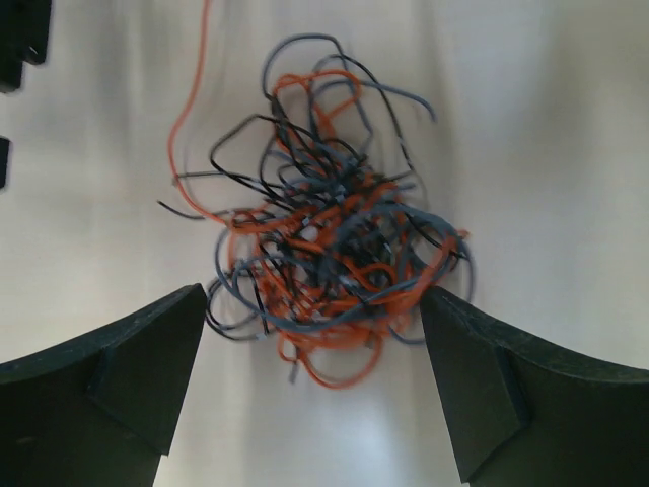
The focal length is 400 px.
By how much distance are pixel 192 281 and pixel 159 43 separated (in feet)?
0.41

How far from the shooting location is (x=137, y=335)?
9.7 cm

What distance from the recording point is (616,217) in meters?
0.15

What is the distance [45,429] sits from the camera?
66 mm

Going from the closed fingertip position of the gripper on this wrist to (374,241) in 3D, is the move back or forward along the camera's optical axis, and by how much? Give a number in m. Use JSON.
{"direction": "forward", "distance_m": 0.019}

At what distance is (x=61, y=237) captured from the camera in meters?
0.21

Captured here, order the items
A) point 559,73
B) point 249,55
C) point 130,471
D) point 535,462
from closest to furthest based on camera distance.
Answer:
1. point 535,462
2. point 130,471
3. point 559,73
4. point 249,55

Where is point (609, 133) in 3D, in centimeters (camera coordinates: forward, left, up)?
(15.6, -11.2, 4.6)

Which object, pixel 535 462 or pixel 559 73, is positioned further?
pixel 559 73

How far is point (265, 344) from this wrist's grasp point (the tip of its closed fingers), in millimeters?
52

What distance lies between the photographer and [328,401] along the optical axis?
0.585 feet

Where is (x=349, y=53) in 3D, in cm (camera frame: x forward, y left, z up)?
(18.1, -1.0, 9.0)

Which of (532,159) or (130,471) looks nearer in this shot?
(130,471)

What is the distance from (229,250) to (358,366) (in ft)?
0.27

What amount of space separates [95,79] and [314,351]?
18.4cm

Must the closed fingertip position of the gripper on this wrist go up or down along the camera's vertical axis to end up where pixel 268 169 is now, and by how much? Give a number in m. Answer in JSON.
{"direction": "up", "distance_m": 0.054}

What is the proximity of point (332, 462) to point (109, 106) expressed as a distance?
8.30 inches

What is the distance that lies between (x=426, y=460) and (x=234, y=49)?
20.9 centimetres

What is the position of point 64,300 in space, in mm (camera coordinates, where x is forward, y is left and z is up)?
(212, 142, -28)

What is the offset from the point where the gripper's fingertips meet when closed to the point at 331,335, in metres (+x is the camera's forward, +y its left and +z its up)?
(0.025, -0.007, -0.021)

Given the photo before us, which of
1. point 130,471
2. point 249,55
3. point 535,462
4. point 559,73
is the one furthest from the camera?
point 249,55

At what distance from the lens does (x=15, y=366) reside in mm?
76

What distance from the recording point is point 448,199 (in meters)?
0.17

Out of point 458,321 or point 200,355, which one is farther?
point 200,355

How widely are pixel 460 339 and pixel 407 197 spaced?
0.270 feet

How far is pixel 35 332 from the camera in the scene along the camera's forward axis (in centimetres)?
21.6

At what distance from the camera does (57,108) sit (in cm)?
21.6
